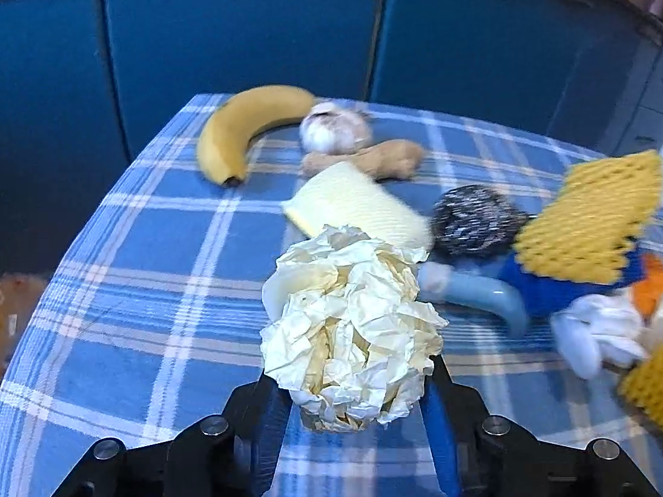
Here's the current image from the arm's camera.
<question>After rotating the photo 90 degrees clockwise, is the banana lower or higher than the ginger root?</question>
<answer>higher</answer>
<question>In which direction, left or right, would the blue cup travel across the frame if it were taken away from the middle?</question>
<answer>right</answer>
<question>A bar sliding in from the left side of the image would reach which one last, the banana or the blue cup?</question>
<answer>the blue cup</answer>
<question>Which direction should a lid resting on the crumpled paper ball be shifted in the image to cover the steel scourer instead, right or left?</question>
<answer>right</answer>
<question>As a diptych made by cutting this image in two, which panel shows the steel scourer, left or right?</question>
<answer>right</answer>
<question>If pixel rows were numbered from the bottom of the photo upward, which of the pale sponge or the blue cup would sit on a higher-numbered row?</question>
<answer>the pale sponge</answer>
